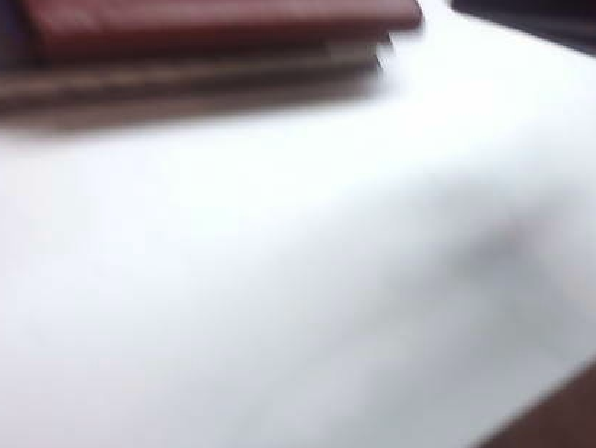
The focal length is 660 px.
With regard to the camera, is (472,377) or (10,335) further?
(472,377)

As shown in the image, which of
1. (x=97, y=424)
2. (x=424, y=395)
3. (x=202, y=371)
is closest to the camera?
(x=97, y=424)

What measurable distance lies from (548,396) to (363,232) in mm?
144

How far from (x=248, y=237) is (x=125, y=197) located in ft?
0.20

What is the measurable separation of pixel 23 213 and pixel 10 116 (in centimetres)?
5.1

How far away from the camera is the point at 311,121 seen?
391mm

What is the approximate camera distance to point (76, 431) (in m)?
0.27

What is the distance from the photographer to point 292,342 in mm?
319

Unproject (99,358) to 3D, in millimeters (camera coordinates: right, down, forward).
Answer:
(-83, 57, 285)

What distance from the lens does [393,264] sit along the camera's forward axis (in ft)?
1.19

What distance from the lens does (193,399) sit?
0.951ft

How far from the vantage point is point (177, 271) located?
12.43 inches

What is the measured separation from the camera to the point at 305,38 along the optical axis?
37.4 centimetres

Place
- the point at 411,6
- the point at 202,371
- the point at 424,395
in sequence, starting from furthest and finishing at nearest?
the point at 411,6 → the point at 424,395 → the point at 202,371

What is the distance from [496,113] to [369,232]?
6.31 inches

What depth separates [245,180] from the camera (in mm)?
354

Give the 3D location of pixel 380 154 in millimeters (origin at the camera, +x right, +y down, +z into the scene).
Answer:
(50, -42, 399)

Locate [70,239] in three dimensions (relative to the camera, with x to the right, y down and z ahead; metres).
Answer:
(-0.100, 0.007, 0.305)

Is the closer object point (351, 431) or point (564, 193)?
point (351, 431)

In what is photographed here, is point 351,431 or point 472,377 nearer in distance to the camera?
point 351,431

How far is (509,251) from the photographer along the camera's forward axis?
40.0 cm

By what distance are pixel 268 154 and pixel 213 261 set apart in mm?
75

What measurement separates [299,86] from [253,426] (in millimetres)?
204
